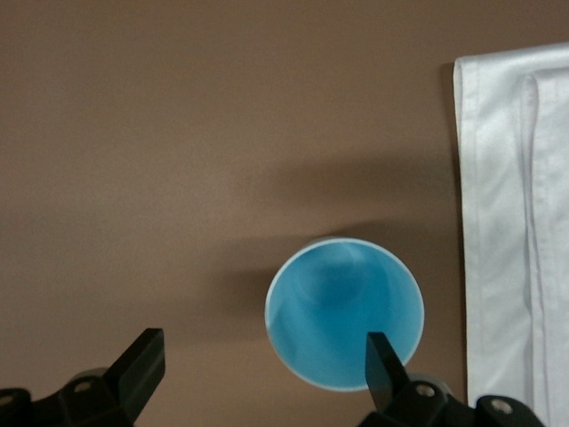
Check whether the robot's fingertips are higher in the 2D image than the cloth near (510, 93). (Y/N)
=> N
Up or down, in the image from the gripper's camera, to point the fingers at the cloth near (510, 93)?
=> up
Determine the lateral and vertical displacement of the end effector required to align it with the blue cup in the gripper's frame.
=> right 5.0 centimetres and up 0.4 centimetres
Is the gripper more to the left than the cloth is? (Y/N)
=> Y
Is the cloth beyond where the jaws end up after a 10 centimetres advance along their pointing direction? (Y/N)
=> N
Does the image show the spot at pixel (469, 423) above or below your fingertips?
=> below
